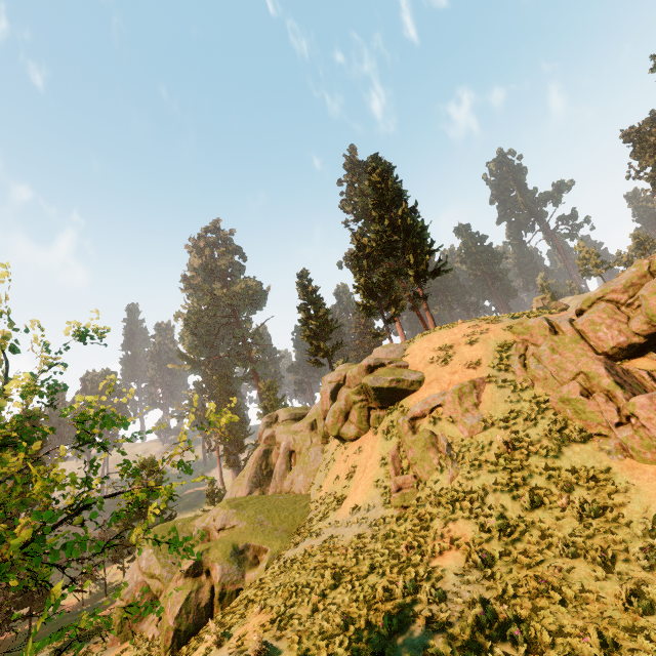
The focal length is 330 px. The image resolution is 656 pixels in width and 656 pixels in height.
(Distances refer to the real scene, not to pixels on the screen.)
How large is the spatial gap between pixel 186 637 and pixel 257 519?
5558 millimetres

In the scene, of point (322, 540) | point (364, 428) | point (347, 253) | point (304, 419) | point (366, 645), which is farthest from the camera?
point (347, 253)

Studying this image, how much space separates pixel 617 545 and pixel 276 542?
45.9 feet

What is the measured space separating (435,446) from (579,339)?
23.9ft

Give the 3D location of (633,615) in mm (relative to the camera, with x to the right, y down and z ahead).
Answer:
(6023, 5660, 6457)

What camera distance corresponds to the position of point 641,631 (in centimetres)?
611

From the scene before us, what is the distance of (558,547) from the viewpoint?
8.49 m

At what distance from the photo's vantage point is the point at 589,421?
10672 mm

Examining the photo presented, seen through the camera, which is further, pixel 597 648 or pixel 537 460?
pixel 537 460

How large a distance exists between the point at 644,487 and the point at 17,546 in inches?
490

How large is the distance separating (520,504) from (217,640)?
10.6 m

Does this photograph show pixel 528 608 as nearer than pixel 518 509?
Yes

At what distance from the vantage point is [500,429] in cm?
1273

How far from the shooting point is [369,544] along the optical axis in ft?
40.2

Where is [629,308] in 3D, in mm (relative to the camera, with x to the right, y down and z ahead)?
(11770, -779, 12789)

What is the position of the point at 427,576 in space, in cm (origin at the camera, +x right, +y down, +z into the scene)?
(292, 726, 959)

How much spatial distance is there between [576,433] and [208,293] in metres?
65.2

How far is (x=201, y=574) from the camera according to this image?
15.7 m

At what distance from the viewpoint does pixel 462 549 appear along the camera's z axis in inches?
385

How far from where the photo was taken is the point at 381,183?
2736 centimetres

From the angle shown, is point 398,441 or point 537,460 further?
point 398,441

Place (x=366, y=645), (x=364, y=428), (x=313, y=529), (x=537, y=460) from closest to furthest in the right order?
1. (x=366, y=645)
2. (x=537, y=460)
3. (x=313, y=529)
4. (x=364, y=428)

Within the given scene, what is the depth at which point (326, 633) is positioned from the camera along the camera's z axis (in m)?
8.98
